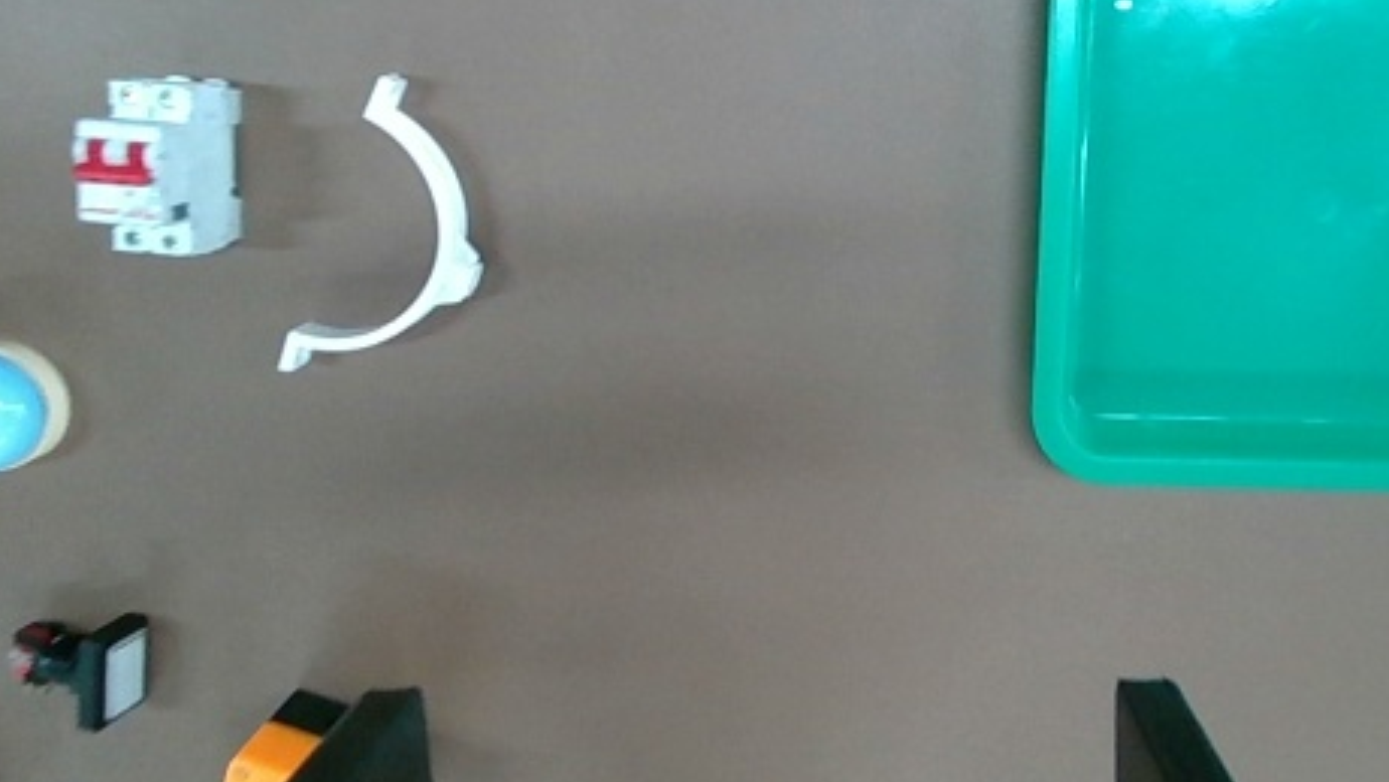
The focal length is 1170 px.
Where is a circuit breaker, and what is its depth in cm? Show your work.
Pixel: (158, 167)
Edges: (158, 80), (158, 255)
Span in pixels = 255 - 80 = 175 px
True span ≈ 7.9 cm
Depth = focal length · true span / span in pixels = 1170 · 7.9 / 175 = 52.8 cm
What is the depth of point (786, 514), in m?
0.588
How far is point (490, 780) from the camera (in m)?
0.620
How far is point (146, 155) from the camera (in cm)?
49.6
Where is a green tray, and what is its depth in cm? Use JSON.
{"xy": [1052, 215], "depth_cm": 53.2}
